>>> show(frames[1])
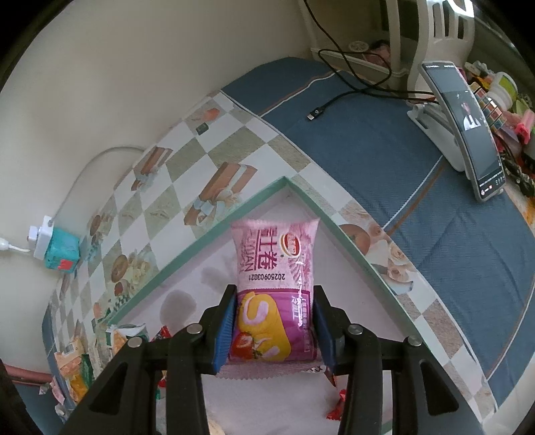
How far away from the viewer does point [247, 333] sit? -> 89 mm
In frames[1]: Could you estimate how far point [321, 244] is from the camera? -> 181 mm
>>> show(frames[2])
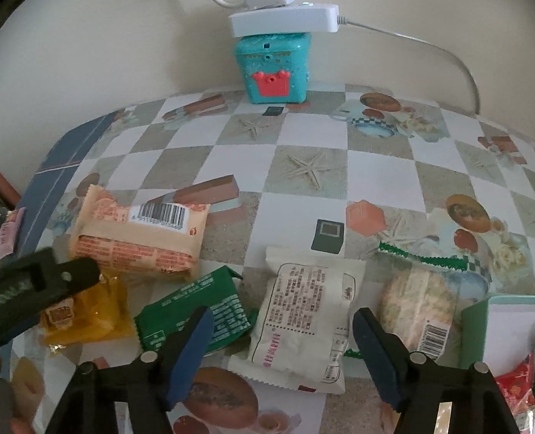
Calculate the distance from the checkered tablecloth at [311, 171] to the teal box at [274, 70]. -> 135 mm
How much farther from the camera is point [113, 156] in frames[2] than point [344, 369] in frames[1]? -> 221 mm
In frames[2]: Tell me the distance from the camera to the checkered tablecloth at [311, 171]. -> 202 mm
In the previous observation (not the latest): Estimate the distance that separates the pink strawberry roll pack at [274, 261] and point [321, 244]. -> 90 mm
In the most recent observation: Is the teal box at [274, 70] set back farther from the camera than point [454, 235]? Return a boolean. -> true
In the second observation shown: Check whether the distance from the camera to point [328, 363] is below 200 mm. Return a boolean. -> true
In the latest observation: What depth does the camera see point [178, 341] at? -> 72 mm
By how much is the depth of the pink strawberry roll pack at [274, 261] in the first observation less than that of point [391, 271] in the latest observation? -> 41 mm
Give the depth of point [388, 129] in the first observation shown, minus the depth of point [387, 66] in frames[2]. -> -51 mm
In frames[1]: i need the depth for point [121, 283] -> 247 mm
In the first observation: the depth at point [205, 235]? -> 187 mm
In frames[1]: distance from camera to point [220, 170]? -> 250 mm
